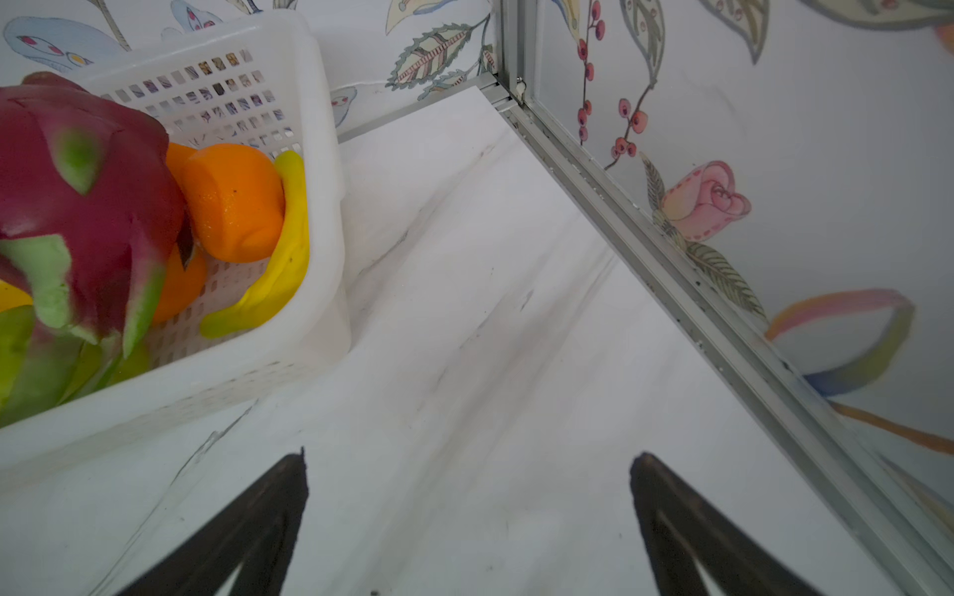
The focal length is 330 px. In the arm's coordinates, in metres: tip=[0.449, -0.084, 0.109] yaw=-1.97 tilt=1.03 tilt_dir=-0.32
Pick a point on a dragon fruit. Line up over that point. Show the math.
Dragon fruit: pixel (77, 205)
Spot straight below the gripper: (491, 492)
Gap right in the picture ≈ -0.172 m
Gap up in the picture ≈ 0.097 m
Picture right, in the arm's axes = (cos(yaw), sin(yaw)) = (cos(-1.97), sin(-1.97)) = (-0.389, -0.921)
Picture up, in the arm's axes = (-sin(yaw), cos(yaw)) = (0.921, -0.389)
Move = gap right × picture right + gap up × picture up = -0.172 × (-0.389, -0.921) + 0.097 × (0.921, -0.389) = (0.156, 0.121) m
Goal = tip + move = (0.449, -0.084) + (0.156, 0.121) = (0.605, 0.037) m
Length of the move = √(0.156² + 0.121²) = 0.197 m
Lined up before moving (within 0.02 m)? 0.197 ≥ 0.02, so no
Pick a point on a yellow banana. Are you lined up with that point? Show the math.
Yellow banana: pixel (278, 268)
Spot straight below the gripper: (491, 492)
Gap right in the picture ≈ -0.127 m
Gap up in the picture ≈ 0.111 m
Picture right, in the arm's axes = (cos(yaw), sin(yaw)) = (cos(-1.97), sin(-1.97)) = (-0.389, -0.921)
Picture up, in the arm's axes = (-sin(yaw), cos(yaw)) = (0.921, -0.389)
Move = gap right × picture right + gap up × picture up = -0.127 × (-0.389, -0.921) + 0.111 × (0.921, -0.389) = (0.152, 0.074) m
Goal = tip + move = (0.449, -0.084) + (0.152, 0.074) = (0.601, -0.010) m
Length of the move = √(0.152² + 0.074²) = 0.169 m
Lined up (within 0.02 m)? 0.169 ≥ 0.02, so no
